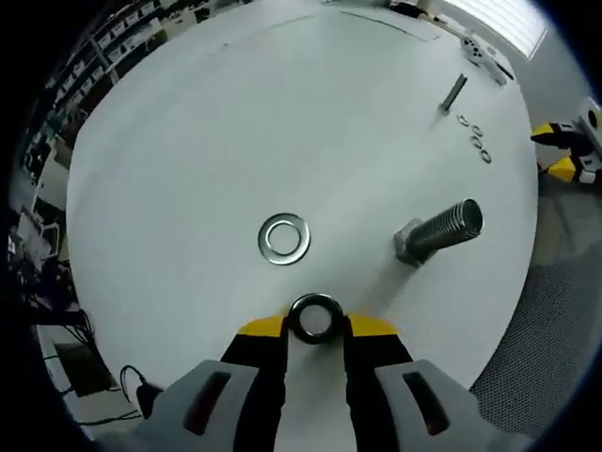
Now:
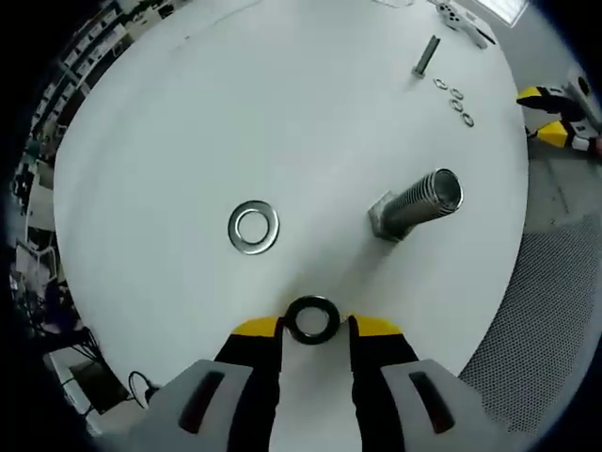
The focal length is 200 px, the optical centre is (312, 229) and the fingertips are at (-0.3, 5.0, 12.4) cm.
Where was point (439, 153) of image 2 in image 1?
[459, 187]
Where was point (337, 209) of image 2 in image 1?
[365, 230]
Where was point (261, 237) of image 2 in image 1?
[291, 249]
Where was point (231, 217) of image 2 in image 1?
[263, 226]
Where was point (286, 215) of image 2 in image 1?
[318, 231]
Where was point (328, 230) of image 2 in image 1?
[356, 249]
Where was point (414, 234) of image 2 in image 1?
[435, 258]
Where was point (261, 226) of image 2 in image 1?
[293, 239]
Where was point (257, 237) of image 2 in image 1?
[287, 249]
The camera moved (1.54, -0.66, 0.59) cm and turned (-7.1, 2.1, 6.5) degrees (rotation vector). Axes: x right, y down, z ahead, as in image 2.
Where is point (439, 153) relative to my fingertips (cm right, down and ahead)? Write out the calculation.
Match in image 1: (459, 187)
Lens distortion: too large to triangulate
Estimated depth: about 13.8 cm
Right of the camera: about 11.0 cm
Down from the camera: about -6.5 cm
From the fingertips = (right, down, depth) - fingertips = (11.0, -6.5, 13.8) - (-0.3, 5.0, 12.4) = (11.3, -11.5, 1.4) cm
If I closed now, would that point be between the fingertips? no
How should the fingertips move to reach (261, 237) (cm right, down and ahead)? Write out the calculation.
Match in image 1: (291, 249)
Lens distortion: too large to triangulate
Estimated depth: about 13.0 cm
Right of the camera: about -3.5 cm
Down from the camera: about 0.6 cm
From the fingertips = (right, down, depth) - fingertips = (-3.5, 0.6, 13.0) - (-0.3, 5.0, 12.4) = (-3.2, -4.4, 0.6) cm
If I closed now, would that point be between the fingertips? no
